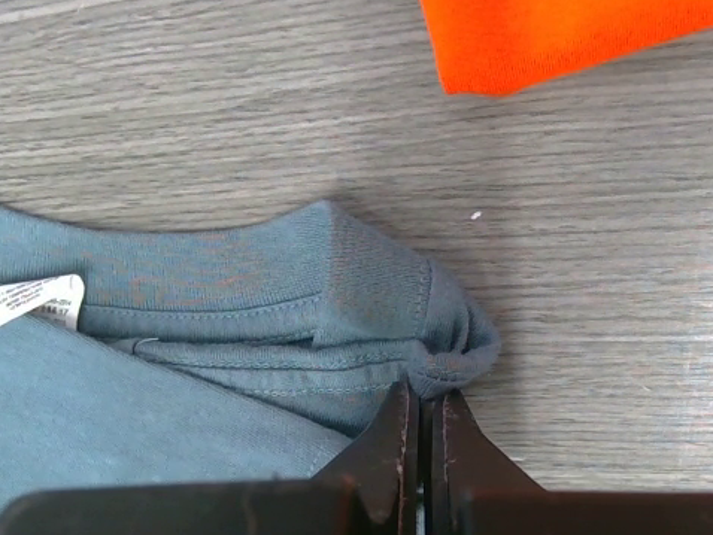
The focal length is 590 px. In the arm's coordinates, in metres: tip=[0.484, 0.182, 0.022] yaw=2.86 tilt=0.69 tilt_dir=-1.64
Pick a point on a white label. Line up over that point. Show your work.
White label: at (52, 298)
Going straight down, the gripper lands at: (431, 395)
Offset right in the picture ≈ -0.104 m
Offset up in the picture ≈ 0.023 m
Picture right, in the arm's axes = (cos(yaw), sin(yaw)) = (cos(2.86), sin(2.86)) = (-0.961, 0.278)
Picture up, in the arm's axes = (-sin(yaw), cos(yaw)) = (-0.278, -0.961)
Move = offset right × picture right + offset up × picture up = -0.104 × (-0.961, 0.278) + 0.023 × (-0.278, -0.961) = (0.094, -0.051) m
New position = tip + move = (0.484, 0.182) + (0.094, -0.051) = (0.578, 0.131) m
Distance to move = √(0.094² + (-0.051)²) = 0.107 m
Already lined up (within 0.02 m)? 0.107 ≥ 0.02, so no
